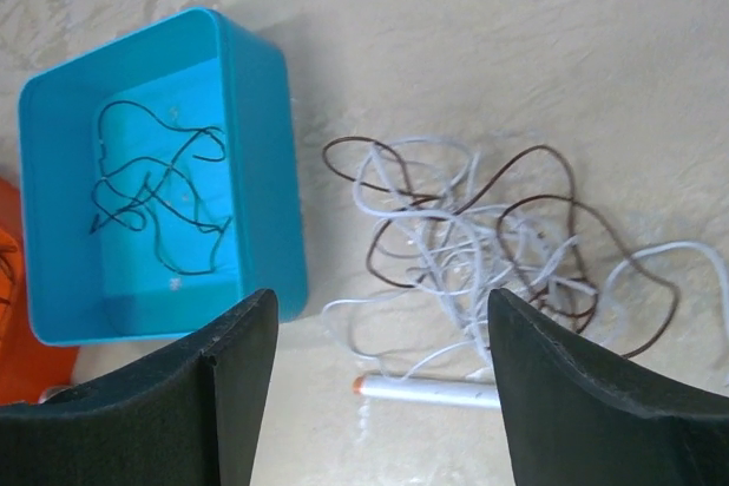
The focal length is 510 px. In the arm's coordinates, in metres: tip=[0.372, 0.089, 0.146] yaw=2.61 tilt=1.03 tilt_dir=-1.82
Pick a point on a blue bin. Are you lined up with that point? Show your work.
Blue bin: pixel (163, 227)
Spot straight below the gripper: (492, 291)
Gap right in the picture ≈ -0.237 m
Gap up in the picture ≈ 0.045 m
Picture right, in the arm's axes = (cos(yaw), sin(yaw)) = (cos(2.61), sin(2.61)) = (-0.862, 0.507)
Picture up, in the arm's axes = (-sin(yaw), cos(yaw)) = (-0.507, -0.862)
Move = gap right × picture right + gap up × picture up = -0.237 × (-0.862, 0.507) + 0.045 × (-0.507, -0.862) = (0.181, -0.159) m
Goal = tip + move = (0.372, 0.089) + (0.181, -0.159) = (0.553, -0.070) m
Length of the move = √(0.181² + (-0.159)²) = 0.241 m
Lined up (within 0.02 m)? 0.241 ≥ 0.02, so no
